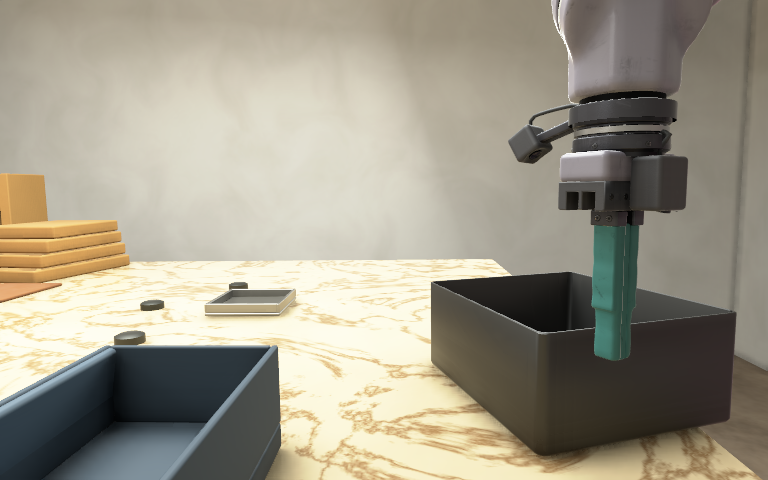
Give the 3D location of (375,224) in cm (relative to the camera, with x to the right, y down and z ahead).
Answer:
(-5.2, -9.4, 299.8)

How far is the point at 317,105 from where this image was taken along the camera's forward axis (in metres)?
2.94

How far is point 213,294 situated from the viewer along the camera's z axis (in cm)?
141.6

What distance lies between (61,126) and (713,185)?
3.91 meters

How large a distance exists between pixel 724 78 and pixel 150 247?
11.610ft

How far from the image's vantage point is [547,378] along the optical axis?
0.53 meters

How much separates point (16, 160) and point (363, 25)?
2.28 metres

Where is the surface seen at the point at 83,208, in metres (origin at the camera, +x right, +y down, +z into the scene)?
(-1.861, -0.195, 3.065)

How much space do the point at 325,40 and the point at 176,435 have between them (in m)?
2.74

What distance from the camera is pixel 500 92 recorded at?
9.470 ft

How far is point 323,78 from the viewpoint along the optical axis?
2921 millimetres

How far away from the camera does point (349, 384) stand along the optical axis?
75.1 centimetres

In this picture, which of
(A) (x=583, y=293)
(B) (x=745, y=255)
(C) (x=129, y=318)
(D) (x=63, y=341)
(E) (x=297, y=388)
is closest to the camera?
(E) (x=297, y=388)

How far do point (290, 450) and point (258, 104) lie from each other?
2688 millimetres

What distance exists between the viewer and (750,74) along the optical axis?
2.80 metres

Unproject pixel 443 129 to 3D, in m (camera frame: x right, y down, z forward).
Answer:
(0.351, -0.653, 2.922)

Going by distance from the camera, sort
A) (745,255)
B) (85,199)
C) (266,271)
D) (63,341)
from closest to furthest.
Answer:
(63,341), (266,271), (745,255), (85,199)

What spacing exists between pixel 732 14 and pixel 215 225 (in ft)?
10.61

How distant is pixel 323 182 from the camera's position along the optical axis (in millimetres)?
2985

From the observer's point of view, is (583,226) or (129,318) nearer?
(129,318)

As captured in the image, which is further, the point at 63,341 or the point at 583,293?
the point at 63,341

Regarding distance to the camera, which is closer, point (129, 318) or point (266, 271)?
point (129, 318)

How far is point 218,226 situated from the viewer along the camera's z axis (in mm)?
3040
